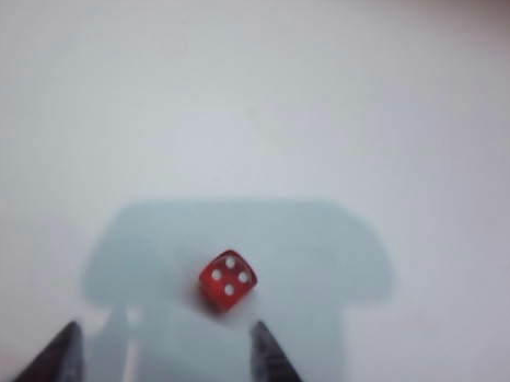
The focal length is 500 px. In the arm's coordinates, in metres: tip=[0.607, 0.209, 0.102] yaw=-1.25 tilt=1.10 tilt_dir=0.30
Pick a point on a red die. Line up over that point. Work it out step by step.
Red die: at (228, 277)
Spot straight below the gripper: (172, 353)
Offset right in the image ≈ 0.014 m
Offset up in the image ≈ 0.016 m
Image right, in the arm's axes = (cos(yaw), sin(yaw)) = (cos(-1.25), sin(-1.25)) = (0.315, -0.949)
Image up, in the arm's axes = (-sin(yaw), cos(yaw)) = (0.949, 0.315)
Move = offset right × image right + offset up × image up = 0.014 × (0.315, -0.949) + 0.016 × (0.949, 0.315) = (0.020, -0.008) m
Target = tip + move = (0.607, 0.209) + (0.020, -0.008) = (0.627, 0.201) m
Length of the move = √(0.020² + (-0.008)²) = 0.022 m
Lined up already (within 0.02 m)? 0.022 ≥ 0.02, so no
